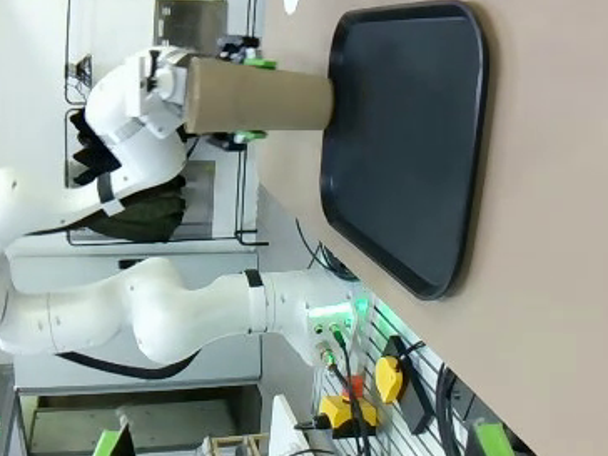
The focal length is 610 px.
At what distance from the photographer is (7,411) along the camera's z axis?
14.152 ft

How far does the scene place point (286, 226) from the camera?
3955 millimetres

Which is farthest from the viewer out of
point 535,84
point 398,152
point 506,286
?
point 398,152

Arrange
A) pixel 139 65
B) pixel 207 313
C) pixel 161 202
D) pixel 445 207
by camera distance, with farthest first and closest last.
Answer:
pixel 161 202
pixel 207 313
pixel 139 65
pixel 445 207

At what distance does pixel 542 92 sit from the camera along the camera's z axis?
1.292 feet

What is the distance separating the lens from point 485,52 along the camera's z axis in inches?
17.67

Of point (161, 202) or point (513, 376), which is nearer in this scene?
point (513, 376)

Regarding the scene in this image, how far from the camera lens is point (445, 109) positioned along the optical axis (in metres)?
0.51

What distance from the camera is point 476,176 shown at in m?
0.47

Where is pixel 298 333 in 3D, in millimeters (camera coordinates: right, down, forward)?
(-10, 182, 1042)

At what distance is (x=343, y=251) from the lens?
29.43 inches

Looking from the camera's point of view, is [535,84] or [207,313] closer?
[535,84]

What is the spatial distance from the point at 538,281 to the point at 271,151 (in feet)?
2.39

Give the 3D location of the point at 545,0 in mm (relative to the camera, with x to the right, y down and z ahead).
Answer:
(168, -160, 382)

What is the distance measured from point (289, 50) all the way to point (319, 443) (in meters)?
0.73

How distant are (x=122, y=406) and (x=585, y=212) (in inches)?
212.45

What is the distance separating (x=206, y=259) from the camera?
14.968 feet

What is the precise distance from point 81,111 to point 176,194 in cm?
88.2

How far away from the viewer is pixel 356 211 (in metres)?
0.71

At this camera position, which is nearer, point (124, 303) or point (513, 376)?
point (513, 376)

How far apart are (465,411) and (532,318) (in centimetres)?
35.5

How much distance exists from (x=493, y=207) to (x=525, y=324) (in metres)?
0.10

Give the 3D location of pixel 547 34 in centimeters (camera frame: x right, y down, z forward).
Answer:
(16.9, -13.6, 38.5)
